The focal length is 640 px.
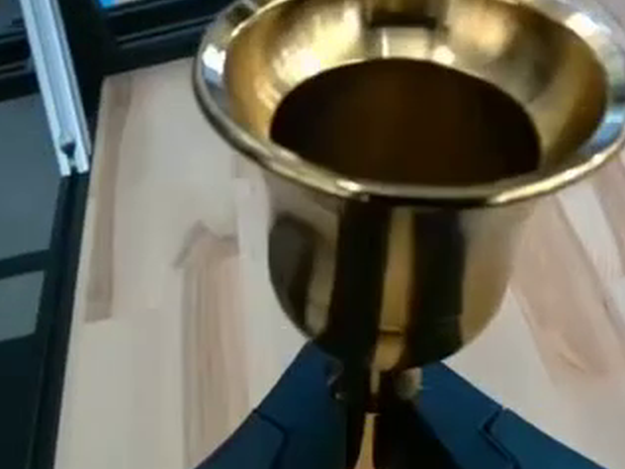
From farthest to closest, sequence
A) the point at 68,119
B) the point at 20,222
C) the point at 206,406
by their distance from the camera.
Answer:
the point at 20,222 > the point at 68,119 > the point at 206,406

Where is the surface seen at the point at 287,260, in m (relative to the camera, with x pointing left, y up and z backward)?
(0.003, -0.003, -0.073)

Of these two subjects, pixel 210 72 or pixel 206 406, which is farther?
pixel 206 406

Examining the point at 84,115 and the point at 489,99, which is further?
the point at 84,115

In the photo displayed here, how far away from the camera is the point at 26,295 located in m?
1.491

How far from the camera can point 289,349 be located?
0.313 meters

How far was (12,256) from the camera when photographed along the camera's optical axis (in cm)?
159.1

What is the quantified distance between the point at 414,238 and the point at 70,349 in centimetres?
31.1

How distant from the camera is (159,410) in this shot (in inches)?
11.89

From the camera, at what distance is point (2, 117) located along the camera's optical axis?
2024mm

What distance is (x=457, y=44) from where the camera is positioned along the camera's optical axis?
0.283ft

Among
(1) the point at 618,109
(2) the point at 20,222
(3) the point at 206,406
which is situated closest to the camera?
(1) the point at 618,109

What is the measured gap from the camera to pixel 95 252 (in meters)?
0.380

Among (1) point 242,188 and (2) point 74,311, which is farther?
(1) point 242,188

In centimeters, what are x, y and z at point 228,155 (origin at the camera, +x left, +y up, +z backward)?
(5.5, 5.1, -41.8)

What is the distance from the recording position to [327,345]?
0.078 m

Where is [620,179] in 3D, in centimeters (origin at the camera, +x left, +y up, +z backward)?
(-16.8, 3.0, -35.1)

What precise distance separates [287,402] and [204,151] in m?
0.363

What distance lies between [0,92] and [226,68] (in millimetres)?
494

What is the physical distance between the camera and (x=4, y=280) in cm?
153.3

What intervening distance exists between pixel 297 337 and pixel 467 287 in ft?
0.831
